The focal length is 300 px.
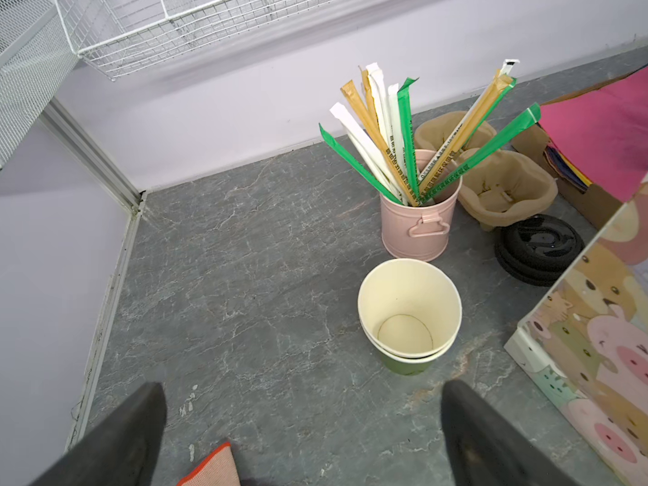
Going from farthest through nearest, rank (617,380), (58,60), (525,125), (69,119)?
(69,119), (58,60), (525,125), (617,380)

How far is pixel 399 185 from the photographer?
385mm

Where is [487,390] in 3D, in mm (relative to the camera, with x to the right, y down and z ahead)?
(174, 149, 359)

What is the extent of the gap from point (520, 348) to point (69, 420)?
626 mm

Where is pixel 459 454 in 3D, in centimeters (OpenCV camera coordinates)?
(3.7, 5.5, 9.2)

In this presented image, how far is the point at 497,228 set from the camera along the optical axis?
1.488 ft

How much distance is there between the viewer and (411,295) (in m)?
0.354

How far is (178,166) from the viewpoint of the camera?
64.8 centimetres

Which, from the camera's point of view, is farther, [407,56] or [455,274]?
[407,56]

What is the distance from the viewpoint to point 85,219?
54.6 cm

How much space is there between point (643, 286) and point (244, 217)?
1.623ft

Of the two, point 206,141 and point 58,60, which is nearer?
point 58,60

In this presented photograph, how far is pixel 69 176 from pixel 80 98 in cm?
13.8

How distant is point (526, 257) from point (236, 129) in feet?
1.751

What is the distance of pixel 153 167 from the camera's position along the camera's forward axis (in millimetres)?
640

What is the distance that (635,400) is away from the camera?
0.243 meters

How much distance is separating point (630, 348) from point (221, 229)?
1.698ft

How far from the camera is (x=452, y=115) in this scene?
51.7cm

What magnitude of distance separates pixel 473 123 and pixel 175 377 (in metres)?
0.482

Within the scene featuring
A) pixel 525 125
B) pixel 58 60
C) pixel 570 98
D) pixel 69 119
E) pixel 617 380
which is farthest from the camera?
pixel 69 119

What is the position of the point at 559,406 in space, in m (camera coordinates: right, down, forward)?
(0.233, 0.152, 0.339)

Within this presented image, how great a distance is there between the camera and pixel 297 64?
0.547 metres

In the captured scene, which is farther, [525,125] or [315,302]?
[315,302]
